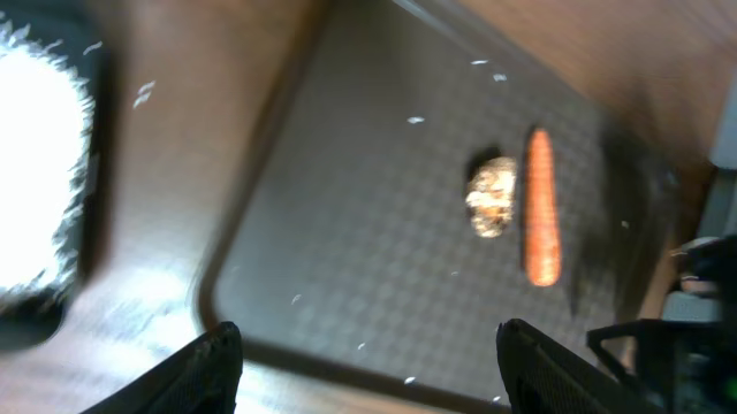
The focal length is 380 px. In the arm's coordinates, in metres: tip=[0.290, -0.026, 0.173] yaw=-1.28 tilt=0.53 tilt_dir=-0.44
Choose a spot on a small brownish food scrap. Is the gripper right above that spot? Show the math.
Small brownish food scrap: at (489, 197)
Where the gripper would land: (276, 237)
Gap right in the image ≈ 0.172 m
Gap up in the image ≈ 0.029 m
Image right, in the arm's axes = (cos(yaw), sin(yaw)) = (cos(-1.28), sin(-1.28)) = (0.287, -0.958)
Image up, in the arm's axes = (-sin(yaw), cos(yaw)) = (0.958, 0.287)
Move = gap right × image right + gap up × image up = 0.172 × (0.287, -0.958) + 0.029 × (0.958, 0.287) = (0.077, -0.156) m
Target = tip + move = (0.290, -0.026) + (0.077, -0.156) = (0.367, -0.182) m
Length of the move = √(0.077² + (-0.156)²) = 0.174 m
Lined up (within 0.02 m)? 0.174 ≥ 0.02, so no
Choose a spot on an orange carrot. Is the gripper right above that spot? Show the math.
Orange carrot: at (541, 214)
Where the gripper would land: (276, 237)
Gap right in the image ≈ 0.219 m
Gap up in the image ≈ 0.014 m
Image right, in the arm's axes = (cos(yaw), sin(yaw)) = (cos(-1.28), sin(-1.28)) = (0.287, -0.958)
Image up, in the arm's axes = (-sin(yaw), cos(yaw)) = (0.958, 0.287)
Move = gap right × image right + gap up × image up = 0.219 × (0.287, -0.958) + 0.014 × (0.958, 0.287) = (0.076, -0.206) m
Target = tip + move = (0.290, -0.026) + (0.076, -0.206) = (0.366, -0.232) m
Length of the move = √(0.076² + (-0.206)²) = 0.220 m
Lined up (within 0.02 m)? 0.220 ≥ 0.02, so no
